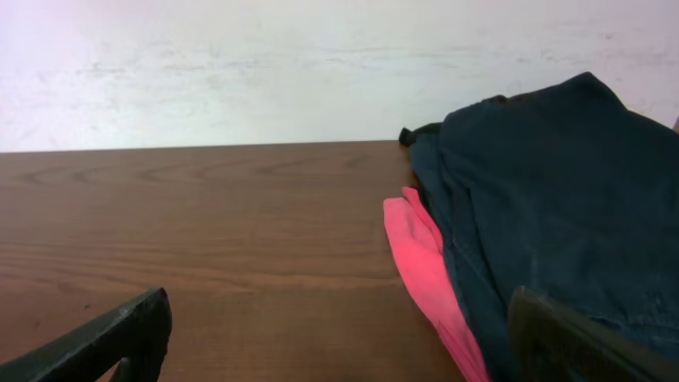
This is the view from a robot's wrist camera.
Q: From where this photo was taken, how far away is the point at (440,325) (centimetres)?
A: 27 centimetres
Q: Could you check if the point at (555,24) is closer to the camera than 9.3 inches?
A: no
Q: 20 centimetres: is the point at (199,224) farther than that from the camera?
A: yes
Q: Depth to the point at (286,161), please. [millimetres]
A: 558 millimetres
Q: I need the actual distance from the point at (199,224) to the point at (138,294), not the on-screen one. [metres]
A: 0.11 metres
